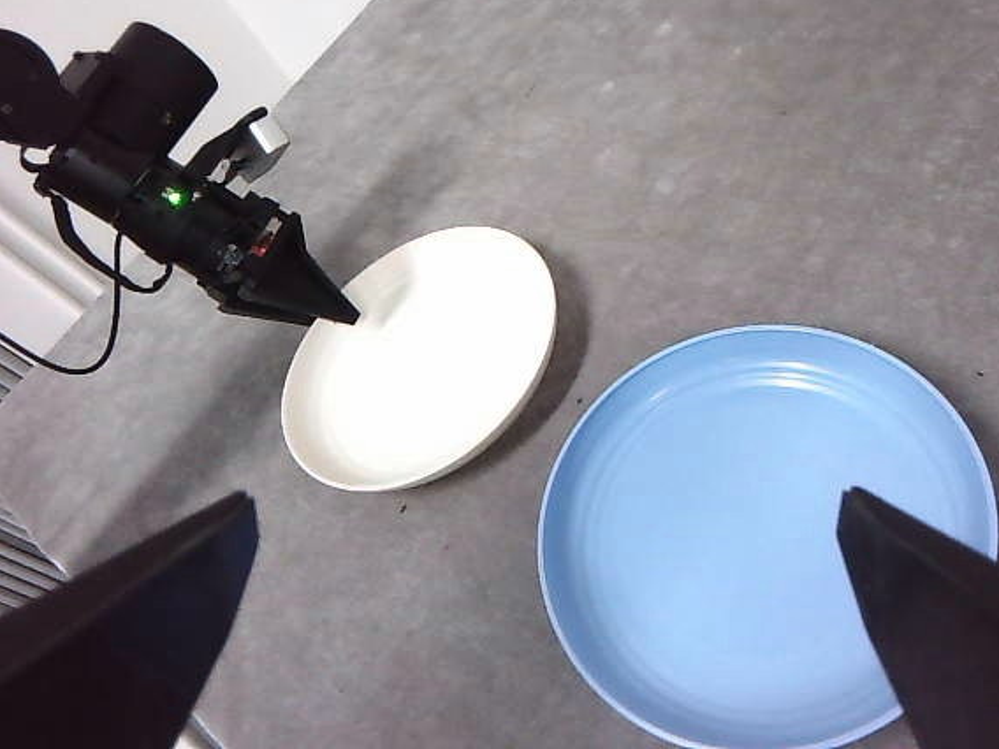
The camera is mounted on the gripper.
### Is the blue plate at pixel (772, 530) left or right of the gripper, and by how much? [centimetres] Roughly is fine.
10 cm right

### In this picture, the white plate at pixel (419, 354) is left of the gripper or right?
left

### tcp to the white plate at pixel (419, 354) along the approach axis, how far
[centimetres] Roughly is fine.
approximately 38 cm

### On the wrist camera, does the arm need to shift up or down to be pointed dead at the blue plate at pixel (772, 530)?
down

### Tell me how much farther the gripper must advance to line up with the blue plate at pixel (772, 530). [centimetres] Roughly is fine.
approximately 20 cm

